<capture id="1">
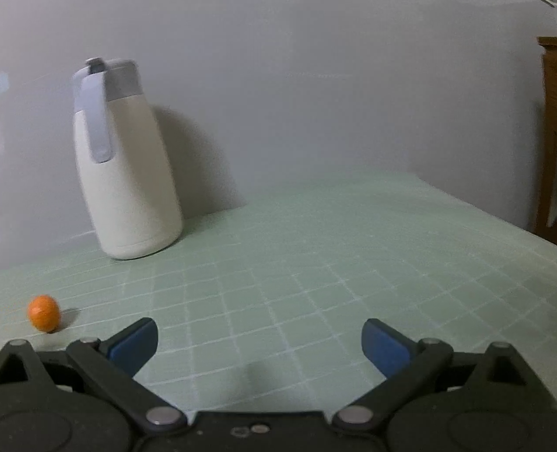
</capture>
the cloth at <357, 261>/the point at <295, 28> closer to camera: the cloth at <357, 261>
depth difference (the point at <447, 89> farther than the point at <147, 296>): 0.263 m
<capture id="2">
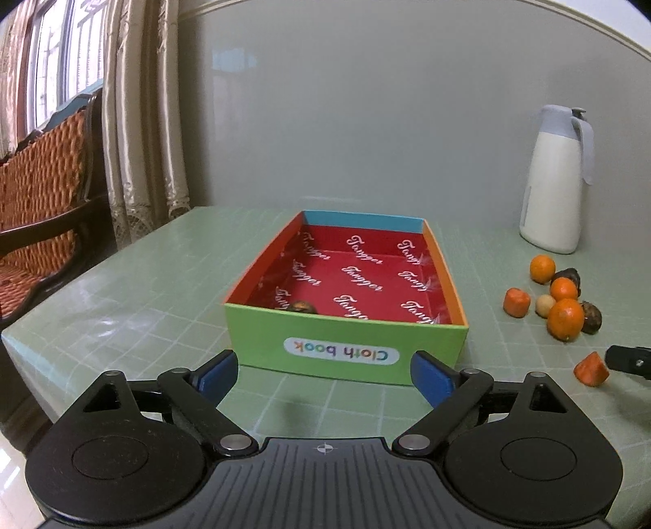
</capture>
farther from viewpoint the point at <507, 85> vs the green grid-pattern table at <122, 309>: the point at <507, 85>
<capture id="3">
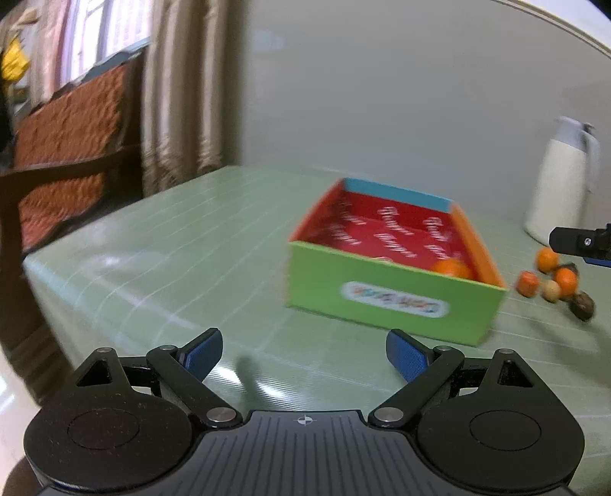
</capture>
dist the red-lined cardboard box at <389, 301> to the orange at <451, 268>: 0.084 m
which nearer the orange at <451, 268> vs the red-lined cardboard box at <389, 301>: the red-lined cardboard box
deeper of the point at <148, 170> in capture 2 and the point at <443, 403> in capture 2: the point at <148, 170> in capture 2
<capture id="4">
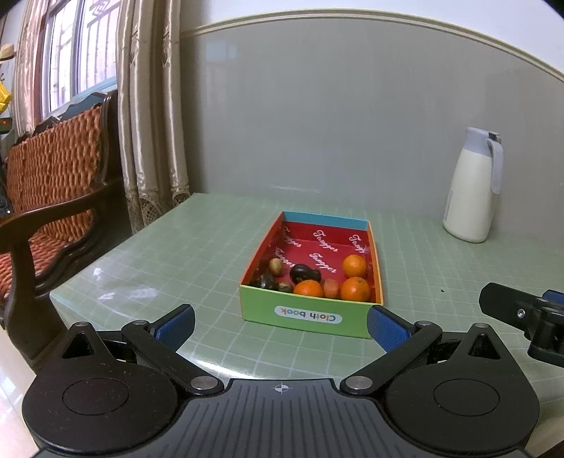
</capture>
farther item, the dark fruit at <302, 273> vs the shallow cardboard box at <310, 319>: the dark fruit
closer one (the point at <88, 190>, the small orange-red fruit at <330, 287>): the small orange-red fruit at <330, 287>
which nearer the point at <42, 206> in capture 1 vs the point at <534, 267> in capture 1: the point at <534, 267> in capture 1
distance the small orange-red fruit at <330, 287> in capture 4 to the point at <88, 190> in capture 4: 0.811 m
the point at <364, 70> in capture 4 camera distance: 0.534 m
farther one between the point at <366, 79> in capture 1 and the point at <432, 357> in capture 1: the point at <366, 79> in capture 1
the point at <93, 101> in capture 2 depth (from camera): 0.527 m
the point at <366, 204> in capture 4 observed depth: 0.691 m
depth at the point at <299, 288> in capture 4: 0.334 m
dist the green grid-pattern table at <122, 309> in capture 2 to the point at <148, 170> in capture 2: 0.479 m
